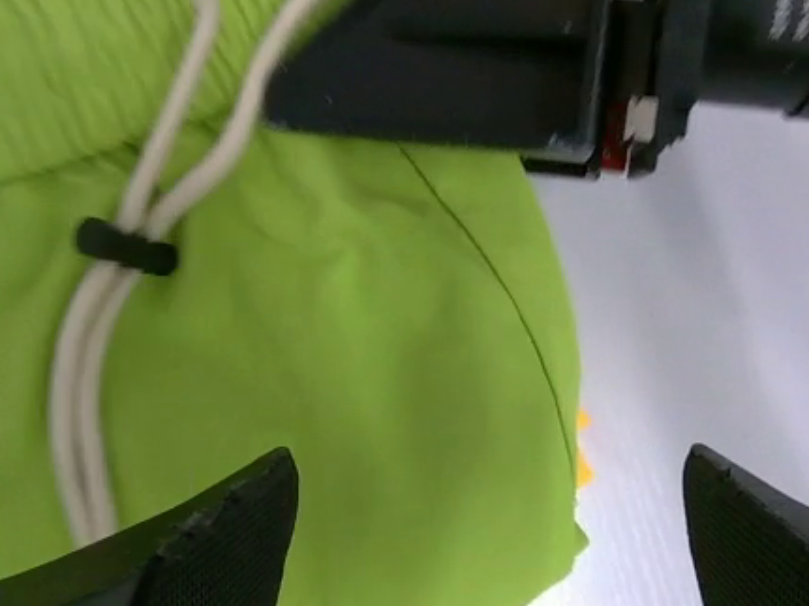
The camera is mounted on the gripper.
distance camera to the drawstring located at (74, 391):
194 mm
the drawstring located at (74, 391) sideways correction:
110 mm to the left
